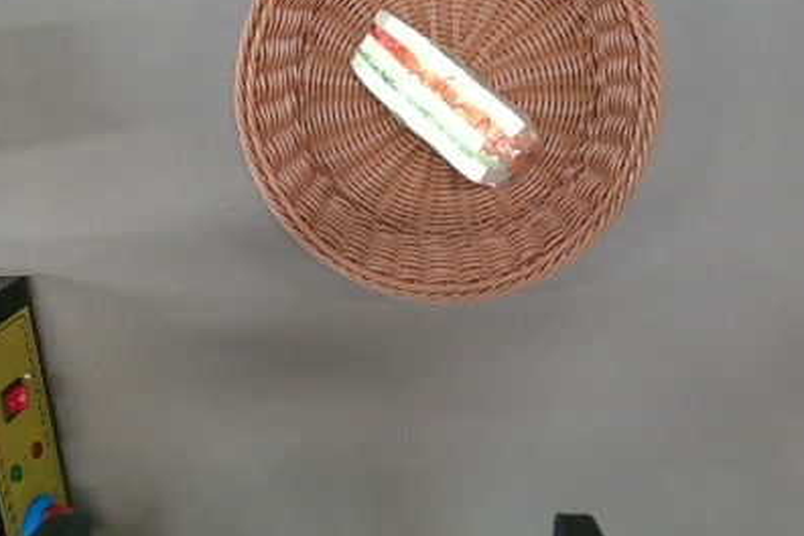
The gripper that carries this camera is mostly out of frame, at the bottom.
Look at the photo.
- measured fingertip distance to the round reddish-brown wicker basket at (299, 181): 17.4 inches
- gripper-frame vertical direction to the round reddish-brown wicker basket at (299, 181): up
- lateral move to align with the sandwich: 2.0 inches right
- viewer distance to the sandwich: 19.7 inches
